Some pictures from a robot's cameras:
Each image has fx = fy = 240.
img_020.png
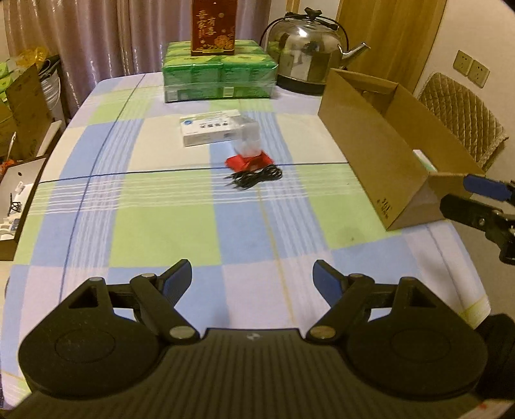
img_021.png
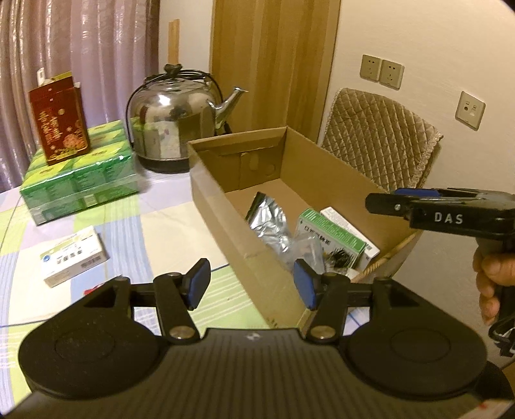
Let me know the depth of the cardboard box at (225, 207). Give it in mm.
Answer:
Depth: 283mm.
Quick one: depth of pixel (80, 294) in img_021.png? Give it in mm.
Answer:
Its depth is about 273mm.
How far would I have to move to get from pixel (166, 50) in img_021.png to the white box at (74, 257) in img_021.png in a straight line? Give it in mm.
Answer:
The distance is about 981mm.
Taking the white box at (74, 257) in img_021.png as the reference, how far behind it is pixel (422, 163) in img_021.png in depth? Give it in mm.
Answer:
by 257mm
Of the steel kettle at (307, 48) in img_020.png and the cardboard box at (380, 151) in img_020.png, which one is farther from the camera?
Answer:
the steel kettle
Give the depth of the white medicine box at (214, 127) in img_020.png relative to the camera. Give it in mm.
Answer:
About 413mm from the camera.
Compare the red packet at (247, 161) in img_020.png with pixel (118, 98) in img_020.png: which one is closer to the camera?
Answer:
the red packet at (247, 161) in img_020.png
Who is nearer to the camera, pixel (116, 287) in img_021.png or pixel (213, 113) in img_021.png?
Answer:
The nearer one is pixel (116, 287) in img_021.png.
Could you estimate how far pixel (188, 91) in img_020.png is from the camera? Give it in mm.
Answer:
Depth: 490mm.
